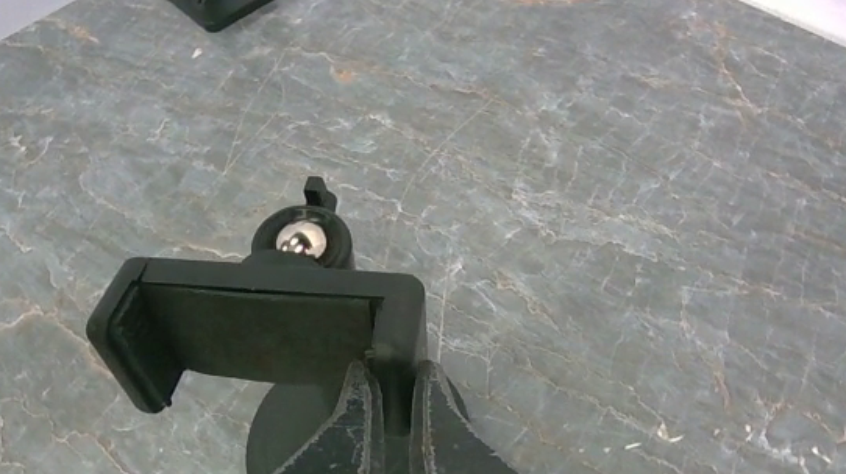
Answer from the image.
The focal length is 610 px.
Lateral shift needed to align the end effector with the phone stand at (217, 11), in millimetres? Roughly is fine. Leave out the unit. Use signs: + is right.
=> -150
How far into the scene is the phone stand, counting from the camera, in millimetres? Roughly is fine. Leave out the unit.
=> 486
